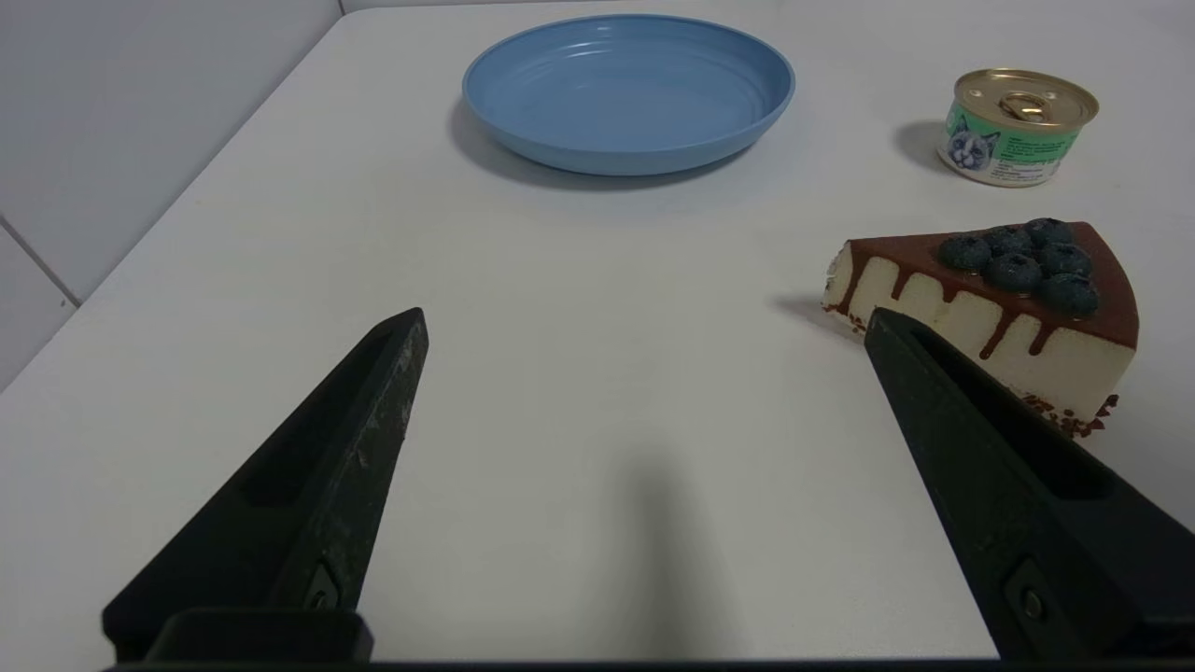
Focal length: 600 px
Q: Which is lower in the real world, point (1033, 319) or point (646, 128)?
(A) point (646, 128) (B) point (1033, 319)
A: A
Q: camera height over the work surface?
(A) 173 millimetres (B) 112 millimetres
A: A
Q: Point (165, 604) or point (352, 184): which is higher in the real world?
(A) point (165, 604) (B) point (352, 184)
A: A
